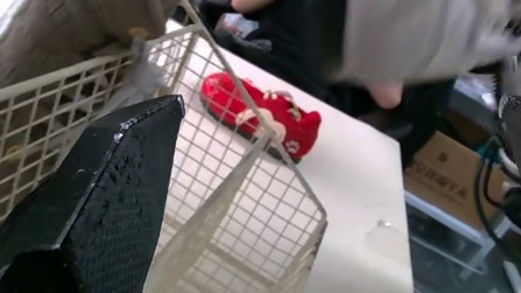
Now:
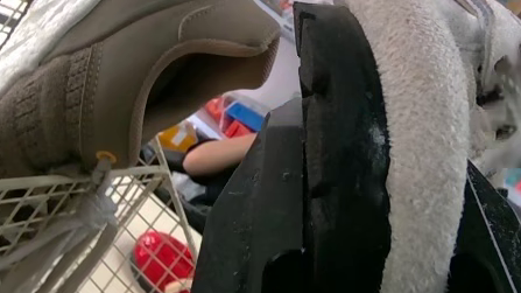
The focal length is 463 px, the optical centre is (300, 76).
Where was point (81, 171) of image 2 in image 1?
[121, 47]
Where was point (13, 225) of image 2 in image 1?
[82, 102]
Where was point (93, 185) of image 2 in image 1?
[136, 56]
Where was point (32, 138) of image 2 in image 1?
[70, 29]
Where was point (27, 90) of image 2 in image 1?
out of view
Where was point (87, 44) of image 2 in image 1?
out of view
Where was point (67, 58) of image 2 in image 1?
out of view
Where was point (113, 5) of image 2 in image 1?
out of view
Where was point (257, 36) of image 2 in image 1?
out of view
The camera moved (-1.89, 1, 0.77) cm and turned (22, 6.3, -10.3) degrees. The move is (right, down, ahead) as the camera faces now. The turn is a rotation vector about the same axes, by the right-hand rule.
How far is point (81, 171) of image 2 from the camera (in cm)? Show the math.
Same point in image 1: (121, 47)
Lens distortion: small
Corrected for the turn = (121, 47) rotated by (-22, -6.3, 10.3) degrees = (43, 192)
Disparity in x = 43 - 81 = -38 px
Pixels from centre = 43 - 300 = -257 px
Depth = (focal length × move right - pixels from centre × move ahead) / disparity = (463 × (-1.89) - (-257) × 0.77) / (-38) = (-875.07 - (-197.89)) / (-38) = -677.18 / (-38) = 17.8 cm
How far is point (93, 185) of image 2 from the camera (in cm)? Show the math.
Same point in image 1: (136, 56)
Lens distortion: small
Corrected for the turn = (136, 56) rotated by (-22, -6.3, 10.3) degrees = (56, 205)
Disparity in x = 56 - 93 = -37 px
Pixels from centre = 56 - 300 = -244 px
Depth = (focal length × move right - pixels from centre × move ahead) / disparity = (463 × (-1.89) - (-244) × 0.77) / (-37) = (-875.07 - (-187.88)) / (-37) = -687.19 / (-37) = 18.6 cm
